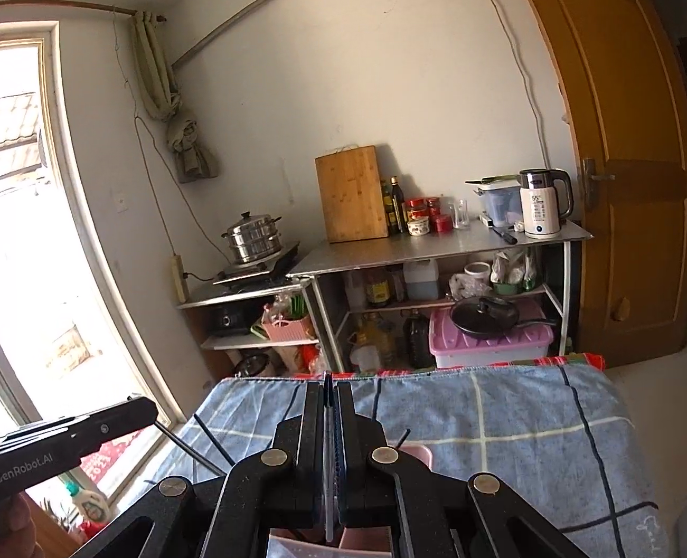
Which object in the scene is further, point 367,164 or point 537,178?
point 367,164

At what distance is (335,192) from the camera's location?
155.4 cm

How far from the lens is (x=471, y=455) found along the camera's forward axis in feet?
1.19

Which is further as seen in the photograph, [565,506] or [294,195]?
[294,195]

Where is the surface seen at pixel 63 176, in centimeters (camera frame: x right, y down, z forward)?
(-120.4, -49.7, 97.5)

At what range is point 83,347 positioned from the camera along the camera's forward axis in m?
3.06

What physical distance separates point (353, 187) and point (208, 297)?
2.825 feet

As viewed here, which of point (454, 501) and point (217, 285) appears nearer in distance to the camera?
point (454, 501)

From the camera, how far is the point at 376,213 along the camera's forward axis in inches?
59.36

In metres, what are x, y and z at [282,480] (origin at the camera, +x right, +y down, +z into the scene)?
(-0.015, 0.050, 0.069)

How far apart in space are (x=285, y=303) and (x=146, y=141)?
1115 mm

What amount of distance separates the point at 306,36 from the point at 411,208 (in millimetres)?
1055

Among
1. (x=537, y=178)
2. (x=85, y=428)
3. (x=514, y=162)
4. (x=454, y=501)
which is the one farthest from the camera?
(x=514, y=162)

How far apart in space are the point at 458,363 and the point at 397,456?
4.219 ft

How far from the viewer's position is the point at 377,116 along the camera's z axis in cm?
141.8

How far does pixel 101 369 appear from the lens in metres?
2.66

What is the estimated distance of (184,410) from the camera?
1.44 meters

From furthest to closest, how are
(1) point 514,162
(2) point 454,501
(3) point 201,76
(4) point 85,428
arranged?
1. (3) point 201,76
2. (1) point 514,162
3. (4) point 85,428
4. (2) point 454,501

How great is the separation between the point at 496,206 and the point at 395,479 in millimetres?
1364

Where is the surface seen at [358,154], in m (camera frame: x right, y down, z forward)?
(0.077, -0.592, 1.465)

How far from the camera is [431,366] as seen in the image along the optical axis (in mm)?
1599

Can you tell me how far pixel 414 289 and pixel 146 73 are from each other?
1.82m

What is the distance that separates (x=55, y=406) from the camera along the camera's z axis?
208.2 centimetres
